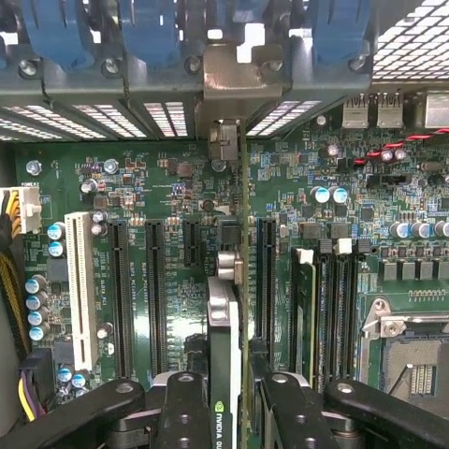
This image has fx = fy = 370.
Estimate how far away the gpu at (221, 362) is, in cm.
13.9
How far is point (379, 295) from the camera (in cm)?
21.3
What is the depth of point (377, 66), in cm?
14.6
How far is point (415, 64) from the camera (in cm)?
14.1
